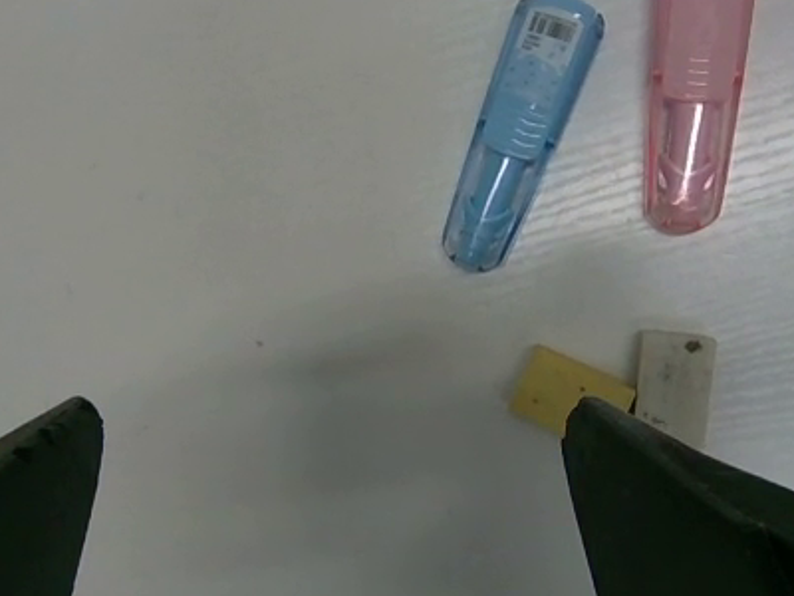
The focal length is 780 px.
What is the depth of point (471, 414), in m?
0.25
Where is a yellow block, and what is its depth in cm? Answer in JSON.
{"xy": [554, 382], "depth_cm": 22.8}
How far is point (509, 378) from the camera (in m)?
0.24
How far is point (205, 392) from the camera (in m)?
0.27
